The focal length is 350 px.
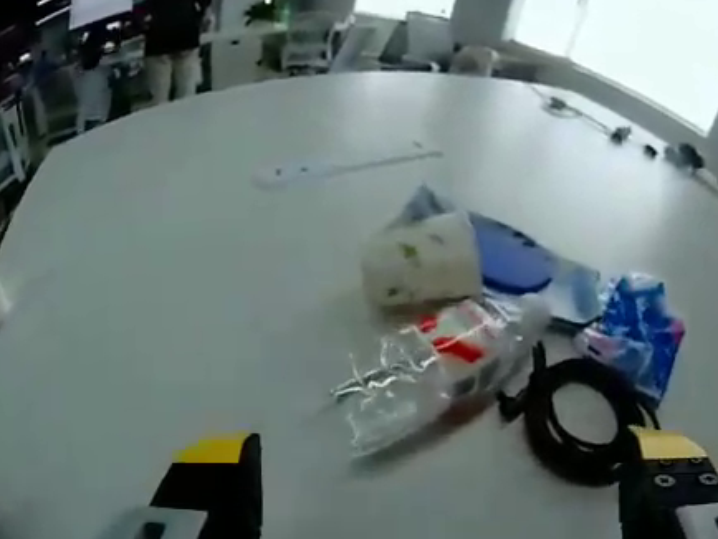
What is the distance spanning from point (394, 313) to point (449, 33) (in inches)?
98.22

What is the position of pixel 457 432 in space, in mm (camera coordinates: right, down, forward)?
(60, 105, 202)

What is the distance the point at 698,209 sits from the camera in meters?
0.568

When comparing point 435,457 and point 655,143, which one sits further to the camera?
point 655,143

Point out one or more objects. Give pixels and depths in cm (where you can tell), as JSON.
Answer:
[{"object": "long white strip", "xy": [344, 166], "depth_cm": 46.2}, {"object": "coiled black cable", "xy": [584, 417]}, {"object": "round white table", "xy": [166, 311], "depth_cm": 26.5}, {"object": "cream pouch", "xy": [419, 258], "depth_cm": 23.7}, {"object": "blue round case", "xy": [510, 257], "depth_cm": 31.9}, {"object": "blue packet", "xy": [642, 329], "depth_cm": 21.9}]

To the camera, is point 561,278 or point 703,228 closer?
point 561,278

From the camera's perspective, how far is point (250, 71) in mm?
2627

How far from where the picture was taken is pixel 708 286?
1.085ft

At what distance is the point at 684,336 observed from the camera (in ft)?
0.853

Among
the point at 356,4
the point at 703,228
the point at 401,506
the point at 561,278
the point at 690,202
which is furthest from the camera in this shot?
the point at 356,4

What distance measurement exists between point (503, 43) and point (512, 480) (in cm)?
302.5

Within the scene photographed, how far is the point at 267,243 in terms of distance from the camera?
13.18 inches

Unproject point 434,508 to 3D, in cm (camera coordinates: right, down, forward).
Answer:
(3.7, 13.7, 16.5)

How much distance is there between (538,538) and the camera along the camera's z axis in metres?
0.143

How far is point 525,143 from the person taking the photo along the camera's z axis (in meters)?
0.627

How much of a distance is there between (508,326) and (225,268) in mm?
242

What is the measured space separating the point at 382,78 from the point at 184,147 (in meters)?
0.661

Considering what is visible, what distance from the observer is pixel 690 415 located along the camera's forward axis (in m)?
0.188
